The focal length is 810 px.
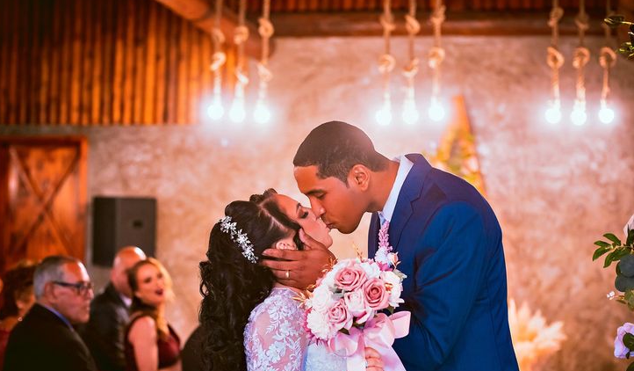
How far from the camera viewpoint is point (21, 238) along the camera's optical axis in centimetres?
826

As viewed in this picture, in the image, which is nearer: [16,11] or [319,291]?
[319,291]

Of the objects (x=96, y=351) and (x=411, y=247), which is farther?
(x=96, y=351)

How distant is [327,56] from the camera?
24.9 ft

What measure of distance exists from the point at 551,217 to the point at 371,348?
5.18 meters

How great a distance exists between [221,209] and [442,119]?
7.31 ft

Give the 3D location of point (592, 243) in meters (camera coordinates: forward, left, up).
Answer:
(7.10, -2.40, -0.51)

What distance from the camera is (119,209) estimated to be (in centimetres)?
768

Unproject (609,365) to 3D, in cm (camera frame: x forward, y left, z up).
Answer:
(700, -253, -155)

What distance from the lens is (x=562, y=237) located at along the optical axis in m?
7.13

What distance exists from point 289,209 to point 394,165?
1.38 feet

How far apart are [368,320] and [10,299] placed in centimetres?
333

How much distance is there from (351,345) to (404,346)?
0.16m

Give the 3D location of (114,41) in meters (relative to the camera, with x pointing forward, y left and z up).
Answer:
(7.99, 1.98, 1.40)

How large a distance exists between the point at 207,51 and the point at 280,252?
17.5ft

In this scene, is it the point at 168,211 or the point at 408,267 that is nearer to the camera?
the point at 408,267

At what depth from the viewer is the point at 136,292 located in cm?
522

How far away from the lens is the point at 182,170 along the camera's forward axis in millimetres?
7837

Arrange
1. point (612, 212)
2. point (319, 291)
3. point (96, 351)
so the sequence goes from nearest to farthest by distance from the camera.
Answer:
point (319, 291)
point (96, 351)
point (612, 212)

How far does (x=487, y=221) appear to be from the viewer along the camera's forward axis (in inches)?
97.8

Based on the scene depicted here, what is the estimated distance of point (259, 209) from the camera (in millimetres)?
2870

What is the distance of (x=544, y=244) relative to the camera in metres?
7.15

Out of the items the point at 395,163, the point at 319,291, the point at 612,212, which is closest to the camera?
the point at 319,291
